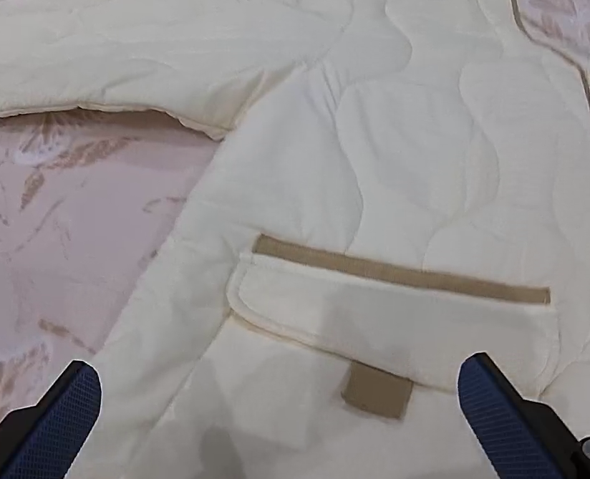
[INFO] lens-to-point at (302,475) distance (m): 0.152
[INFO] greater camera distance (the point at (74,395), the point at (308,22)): point at (308,22)
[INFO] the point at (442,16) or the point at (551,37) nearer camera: point at (442,16)
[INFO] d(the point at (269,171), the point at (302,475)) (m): 0.146
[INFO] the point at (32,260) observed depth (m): 0.218
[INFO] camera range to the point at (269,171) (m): 0.226
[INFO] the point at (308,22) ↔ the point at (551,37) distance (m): 0.276
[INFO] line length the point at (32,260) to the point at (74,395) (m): 0.161
